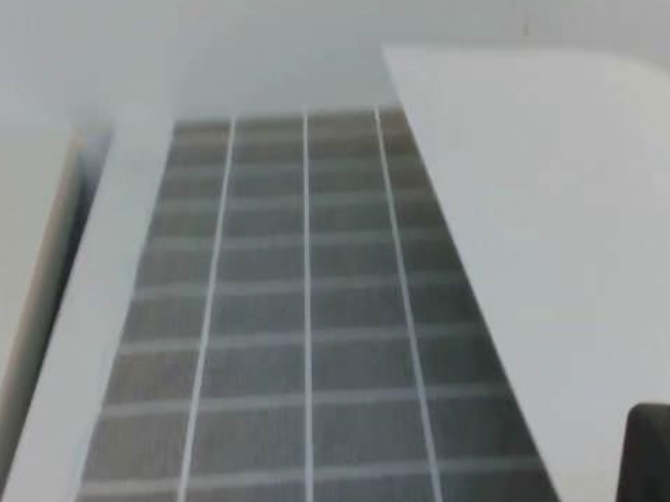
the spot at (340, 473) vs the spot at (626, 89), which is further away the spot at (626, 89)
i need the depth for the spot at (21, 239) approx. 49.9 centimetres
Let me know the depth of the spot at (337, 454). approx. 35.0 centimetres
